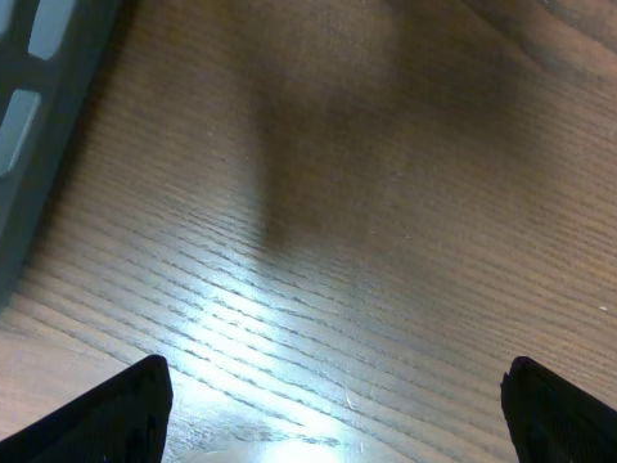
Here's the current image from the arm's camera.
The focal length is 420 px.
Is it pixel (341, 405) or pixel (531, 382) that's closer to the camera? pixel (531, 382)
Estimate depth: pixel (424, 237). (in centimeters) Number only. 17.5
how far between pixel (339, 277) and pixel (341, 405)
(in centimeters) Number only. 5.9
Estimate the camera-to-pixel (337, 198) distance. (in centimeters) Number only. 17.4
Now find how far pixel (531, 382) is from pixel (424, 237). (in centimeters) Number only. 10.0
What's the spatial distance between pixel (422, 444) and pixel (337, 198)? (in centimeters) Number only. 11.8
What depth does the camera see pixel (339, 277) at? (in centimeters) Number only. 17.8
